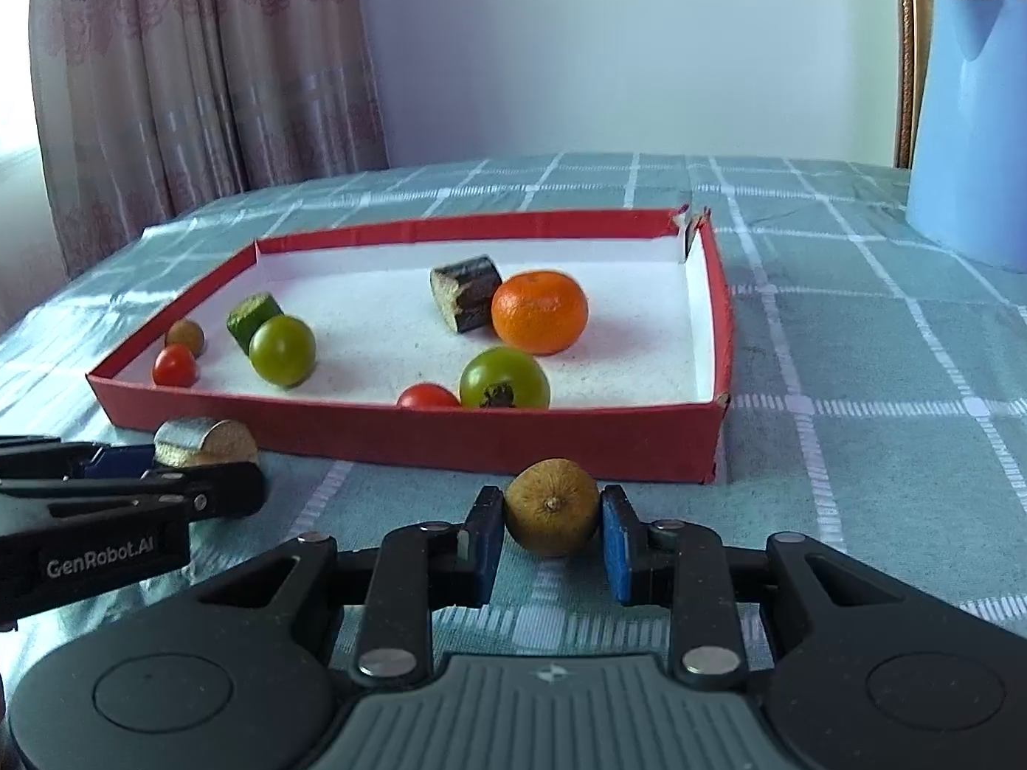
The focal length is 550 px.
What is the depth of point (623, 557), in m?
0.101
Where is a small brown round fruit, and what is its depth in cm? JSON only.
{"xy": [553, 515], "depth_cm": 13.3}
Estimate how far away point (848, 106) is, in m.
0.856
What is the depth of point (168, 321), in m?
0.289
